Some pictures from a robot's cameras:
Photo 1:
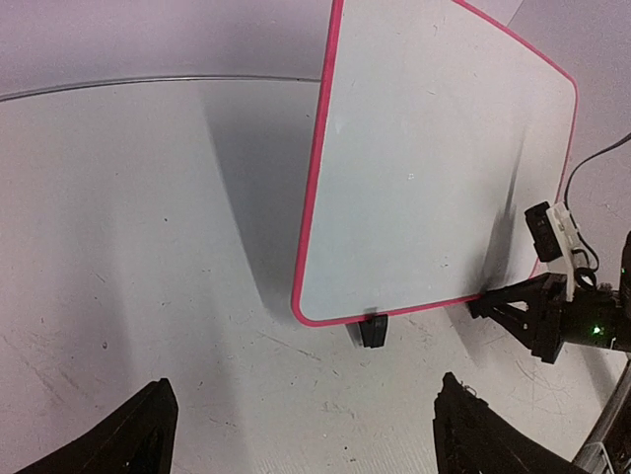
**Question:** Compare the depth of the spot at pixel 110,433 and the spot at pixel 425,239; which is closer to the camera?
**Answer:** the spot at pixel 110,433

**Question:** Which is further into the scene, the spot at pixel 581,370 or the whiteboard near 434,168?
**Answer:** the spot at pixel 581,370

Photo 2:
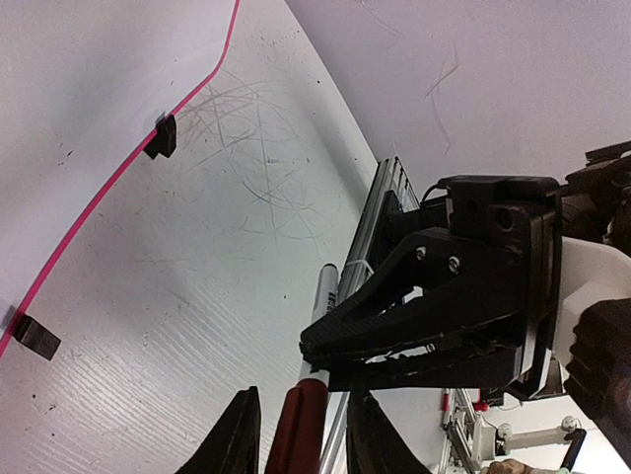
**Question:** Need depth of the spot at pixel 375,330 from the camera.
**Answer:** ~108 millimetres

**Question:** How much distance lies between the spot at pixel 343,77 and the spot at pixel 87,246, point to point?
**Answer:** ~530 millimetres

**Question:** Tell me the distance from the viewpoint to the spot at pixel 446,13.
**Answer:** ~446 millimetres

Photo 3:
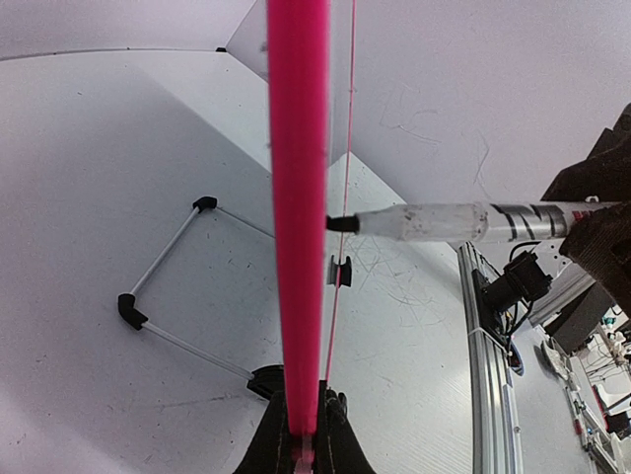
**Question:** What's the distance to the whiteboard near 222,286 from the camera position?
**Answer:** ~262 millimetres

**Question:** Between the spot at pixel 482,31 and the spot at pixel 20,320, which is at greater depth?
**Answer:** the spot at pixel 482,31

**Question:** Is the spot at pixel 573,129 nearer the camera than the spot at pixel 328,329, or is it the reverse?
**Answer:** the spot at pixel 328,329

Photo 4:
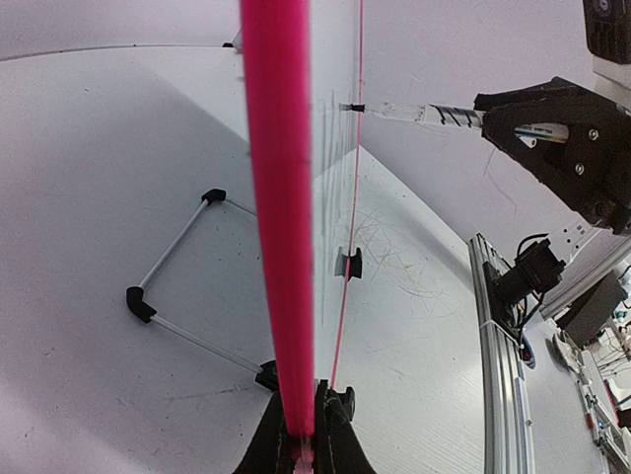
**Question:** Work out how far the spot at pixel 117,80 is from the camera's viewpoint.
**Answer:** ~355 millimetres

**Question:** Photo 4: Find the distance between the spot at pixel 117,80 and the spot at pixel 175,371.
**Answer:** ~364 millimetres

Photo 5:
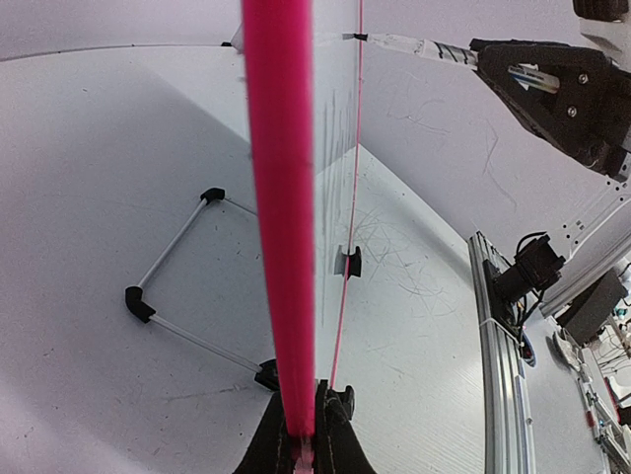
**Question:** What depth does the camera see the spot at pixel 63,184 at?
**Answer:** ~221 millimetres

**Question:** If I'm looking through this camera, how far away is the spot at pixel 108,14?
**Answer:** ~369 millimetres

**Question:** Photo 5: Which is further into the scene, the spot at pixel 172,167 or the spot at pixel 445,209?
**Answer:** the spot at pixel 445,209

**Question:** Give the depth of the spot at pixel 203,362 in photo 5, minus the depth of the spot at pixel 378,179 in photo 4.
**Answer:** -418 millimetres

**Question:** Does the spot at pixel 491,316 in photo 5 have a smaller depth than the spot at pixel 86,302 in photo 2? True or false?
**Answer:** false

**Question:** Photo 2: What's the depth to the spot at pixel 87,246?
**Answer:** ~178 millimetres

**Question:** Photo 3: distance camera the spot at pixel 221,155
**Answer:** ~391 millimetres

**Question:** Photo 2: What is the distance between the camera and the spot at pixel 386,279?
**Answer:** ~140 millimetres

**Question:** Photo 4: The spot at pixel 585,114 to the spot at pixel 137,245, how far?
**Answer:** ~301 millimetres

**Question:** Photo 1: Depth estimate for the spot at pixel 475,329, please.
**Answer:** ~347 millimetres

